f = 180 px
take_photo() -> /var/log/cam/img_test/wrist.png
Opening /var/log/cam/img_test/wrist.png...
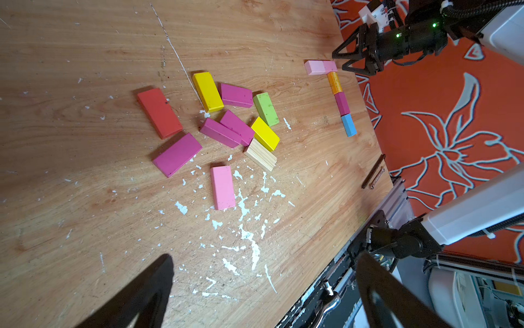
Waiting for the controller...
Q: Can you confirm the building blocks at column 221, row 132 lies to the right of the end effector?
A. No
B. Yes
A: A. No
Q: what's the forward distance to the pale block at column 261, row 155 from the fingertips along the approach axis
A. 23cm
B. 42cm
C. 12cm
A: A. 23cm
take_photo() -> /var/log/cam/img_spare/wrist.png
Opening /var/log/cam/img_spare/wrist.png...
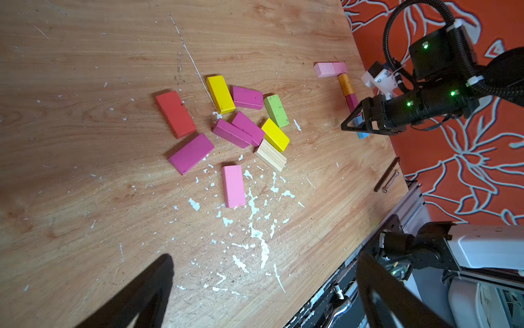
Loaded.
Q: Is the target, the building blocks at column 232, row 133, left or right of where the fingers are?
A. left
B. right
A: A. left
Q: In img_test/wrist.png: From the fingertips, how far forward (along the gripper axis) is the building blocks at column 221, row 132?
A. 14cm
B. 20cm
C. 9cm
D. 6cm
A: B. 20cm
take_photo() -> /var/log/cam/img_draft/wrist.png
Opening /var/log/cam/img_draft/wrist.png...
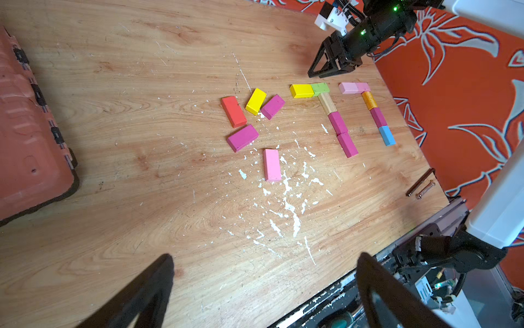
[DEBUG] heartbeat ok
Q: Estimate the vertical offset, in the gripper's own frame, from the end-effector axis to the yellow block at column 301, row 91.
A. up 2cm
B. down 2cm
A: A. up 2cm
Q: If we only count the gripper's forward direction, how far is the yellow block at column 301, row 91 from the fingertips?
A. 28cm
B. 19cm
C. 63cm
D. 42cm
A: D. 42cm
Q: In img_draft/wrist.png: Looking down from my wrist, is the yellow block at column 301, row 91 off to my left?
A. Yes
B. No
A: B. No
